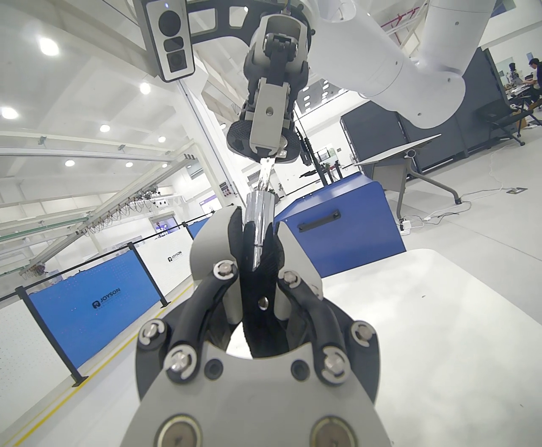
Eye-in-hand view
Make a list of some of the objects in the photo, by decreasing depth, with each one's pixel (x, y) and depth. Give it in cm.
blue barrier panel: [194, 227], 490.2 cm
white barrier panel: [166, 258], 384.5 cm
dark gray partition: [371, 130], 345.1 cm
blue barrier panel: [84, 311], 238.6 cm
white folding table: [391, 168], 225.9 cm
blue metal cabinet: [348, 223], 63.2 cm

